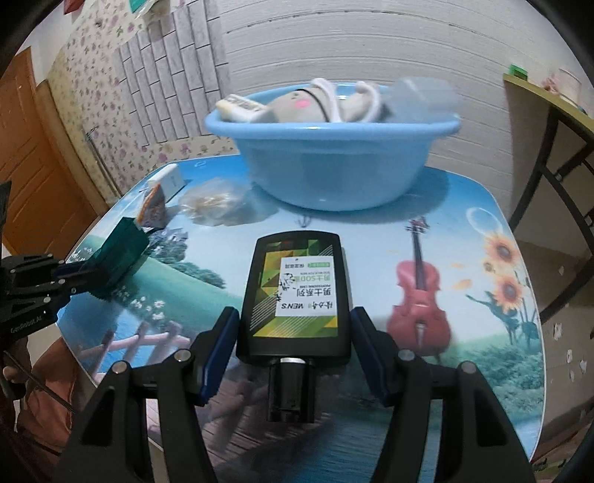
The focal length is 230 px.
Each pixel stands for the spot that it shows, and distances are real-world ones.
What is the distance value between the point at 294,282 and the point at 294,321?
24 millimetres

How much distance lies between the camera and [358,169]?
0.487ft

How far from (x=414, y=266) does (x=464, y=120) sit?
676mm

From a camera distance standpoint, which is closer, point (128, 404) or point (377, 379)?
point (128, 404)

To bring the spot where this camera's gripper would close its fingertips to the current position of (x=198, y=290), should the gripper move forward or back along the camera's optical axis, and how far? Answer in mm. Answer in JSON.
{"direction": "forward", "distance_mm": 34}

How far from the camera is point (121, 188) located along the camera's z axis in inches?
48.57

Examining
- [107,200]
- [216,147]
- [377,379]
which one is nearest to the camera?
[377,379]

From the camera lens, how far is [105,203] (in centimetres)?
140.8

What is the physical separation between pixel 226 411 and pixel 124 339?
0.350 ft

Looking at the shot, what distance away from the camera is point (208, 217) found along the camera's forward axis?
0.741 ft

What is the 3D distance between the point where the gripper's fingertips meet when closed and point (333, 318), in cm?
2.6

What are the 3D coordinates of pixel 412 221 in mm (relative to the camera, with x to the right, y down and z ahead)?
(107, -27, 186)

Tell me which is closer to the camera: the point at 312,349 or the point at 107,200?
the point at 312,349

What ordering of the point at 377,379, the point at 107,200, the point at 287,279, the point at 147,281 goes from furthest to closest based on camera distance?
the point at 107,200, the point at 147,281, the point at 287,279, the point at 377,379

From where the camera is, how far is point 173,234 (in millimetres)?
216

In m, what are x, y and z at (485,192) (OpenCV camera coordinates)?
(0.243, -0.075, 0.206)

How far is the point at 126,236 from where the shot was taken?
16.5 cm

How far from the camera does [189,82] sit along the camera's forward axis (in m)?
0.614

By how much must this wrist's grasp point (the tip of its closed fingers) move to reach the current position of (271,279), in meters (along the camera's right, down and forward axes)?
(-0.014, -0.020, 0.002)

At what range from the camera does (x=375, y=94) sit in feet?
0.387

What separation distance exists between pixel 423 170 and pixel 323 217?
6.40 inches

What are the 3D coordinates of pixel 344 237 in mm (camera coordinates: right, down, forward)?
(41, -11, 183)

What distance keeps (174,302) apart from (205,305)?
0.030 meters

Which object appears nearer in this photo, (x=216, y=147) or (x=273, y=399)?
(x=273, y=399)

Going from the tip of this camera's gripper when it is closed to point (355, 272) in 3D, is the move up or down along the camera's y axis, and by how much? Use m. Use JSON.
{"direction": "up", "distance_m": 0.021}

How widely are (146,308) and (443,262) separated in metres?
0.242

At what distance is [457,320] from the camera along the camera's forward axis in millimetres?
119
